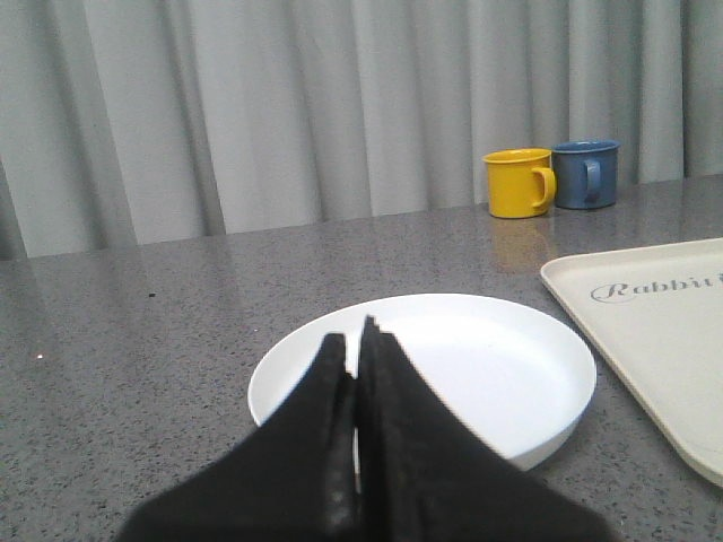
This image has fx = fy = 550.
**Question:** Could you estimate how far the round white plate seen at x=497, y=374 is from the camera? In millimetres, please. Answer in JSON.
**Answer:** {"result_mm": 320}

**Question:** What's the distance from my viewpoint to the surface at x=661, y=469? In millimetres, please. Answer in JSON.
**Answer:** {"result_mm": 231}

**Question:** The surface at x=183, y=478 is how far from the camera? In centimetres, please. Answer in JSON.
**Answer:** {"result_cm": 26.7}

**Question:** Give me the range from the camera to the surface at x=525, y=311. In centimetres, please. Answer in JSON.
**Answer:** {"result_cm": 35.2}

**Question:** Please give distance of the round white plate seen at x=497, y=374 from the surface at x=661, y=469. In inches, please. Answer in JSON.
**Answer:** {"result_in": 4.0}

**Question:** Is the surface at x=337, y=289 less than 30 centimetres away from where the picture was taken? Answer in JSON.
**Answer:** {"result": false}

